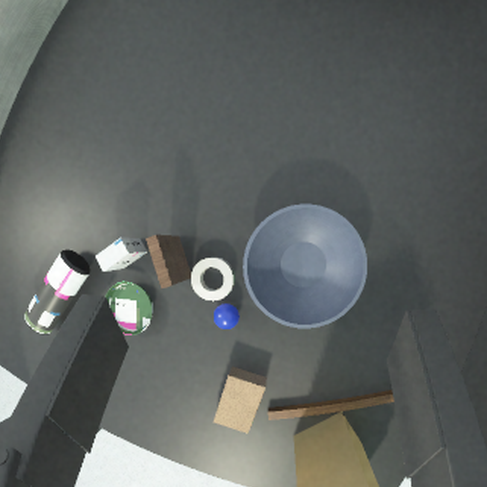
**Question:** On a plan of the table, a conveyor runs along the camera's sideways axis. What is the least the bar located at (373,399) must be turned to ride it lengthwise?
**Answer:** 7 deg.

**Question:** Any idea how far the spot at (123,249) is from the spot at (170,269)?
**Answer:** 7.3 centimeters.

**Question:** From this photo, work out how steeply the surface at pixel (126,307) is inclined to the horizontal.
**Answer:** 0 deg.

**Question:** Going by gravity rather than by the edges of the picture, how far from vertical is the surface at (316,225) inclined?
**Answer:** 47 deg.

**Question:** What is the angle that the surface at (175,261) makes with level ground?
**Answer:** 90 deg.

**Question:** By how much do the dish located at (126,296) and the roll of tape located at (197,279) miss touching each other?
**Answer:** 6.6 centimeters.

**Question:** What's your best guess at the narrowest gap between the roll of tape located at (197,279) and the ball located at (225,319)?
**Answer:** 0.7 centimeters.

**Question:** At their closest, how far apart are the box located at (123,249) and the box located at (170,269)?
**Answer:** 3.8 centimeters.

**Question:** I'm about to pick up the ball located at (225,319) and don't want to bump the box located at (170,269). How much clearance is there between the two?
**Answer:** 5.3 centimeters.

